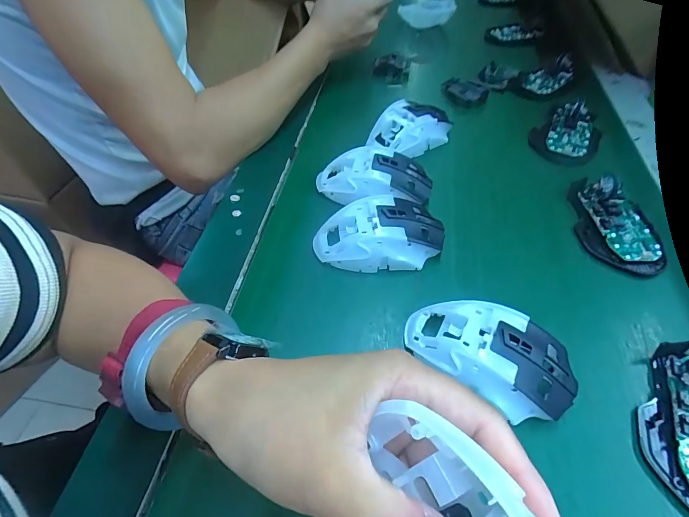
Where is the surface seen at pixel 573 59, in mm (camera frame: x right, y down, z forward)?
(331, -287, 541)

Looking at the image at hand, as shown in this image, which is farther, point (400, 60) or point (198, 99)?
point (400, 60)

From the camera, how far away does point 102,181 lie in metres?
0.526

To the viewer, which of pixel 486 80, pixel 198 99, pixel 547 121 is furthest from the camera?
pixel 486 80

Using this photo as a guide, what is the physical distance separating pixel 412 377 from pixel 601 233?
0.305 m

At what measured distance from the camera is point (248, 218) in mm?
371

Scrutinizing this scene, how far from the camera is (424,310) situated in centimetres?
29.3

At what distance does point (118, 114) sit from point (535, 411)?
0.434 meters

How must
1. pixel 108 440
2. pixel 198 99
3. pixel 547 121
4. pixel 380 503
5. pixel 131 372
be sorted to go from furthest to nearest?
pixel 547 121
pixel 198 99
pixel 108 440
pixel 131 372
pixel 380 503

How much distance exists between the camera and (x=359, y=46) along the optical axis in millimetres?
509

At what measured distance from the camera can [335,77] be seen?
1.774ft

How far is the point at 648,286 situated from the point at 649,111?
0.321 meters

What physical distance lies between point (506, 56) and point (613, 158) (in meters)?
0.320

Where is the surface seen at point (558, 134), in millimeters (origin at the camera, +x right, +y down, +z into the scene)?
(257, -148, 449)

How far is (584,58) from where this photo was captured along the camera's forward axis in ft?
1.760

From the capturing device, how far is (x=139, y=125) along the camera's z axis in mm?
358

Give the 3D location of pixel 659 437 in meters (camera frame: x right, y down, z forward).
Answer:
(0.206, 0.117, 0.246)

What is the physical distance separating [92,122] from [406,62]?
429 millimetres

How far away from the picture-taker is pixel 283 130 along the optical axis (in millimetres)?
458

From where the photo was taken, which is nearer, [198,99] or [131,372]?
[131,372]

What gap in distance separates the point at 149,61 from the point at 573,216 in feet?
1.405

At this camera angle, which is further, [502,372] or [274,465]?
[502,372]

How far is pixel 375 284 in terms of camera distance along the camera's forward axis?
337 mm
